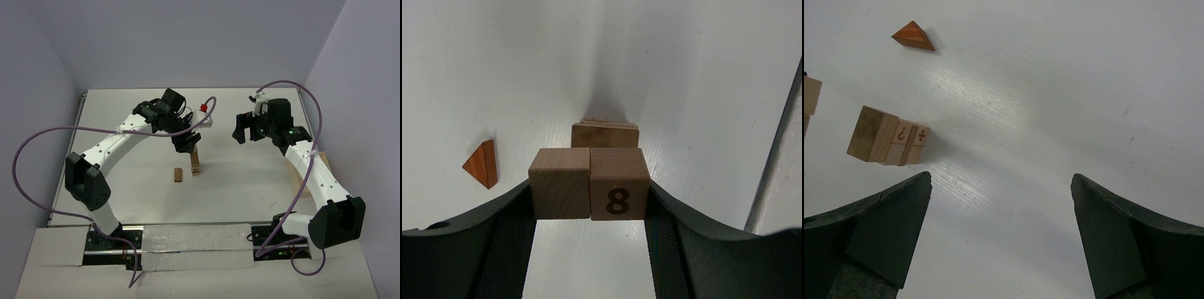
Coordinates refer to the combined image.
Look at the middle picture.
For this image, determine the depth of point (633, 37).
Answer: around 0.299 meters
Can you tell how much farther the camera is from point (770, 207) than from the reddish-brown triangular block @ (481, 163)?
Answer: around 0.046 meters
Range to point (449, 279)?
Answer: around 0.062 meters
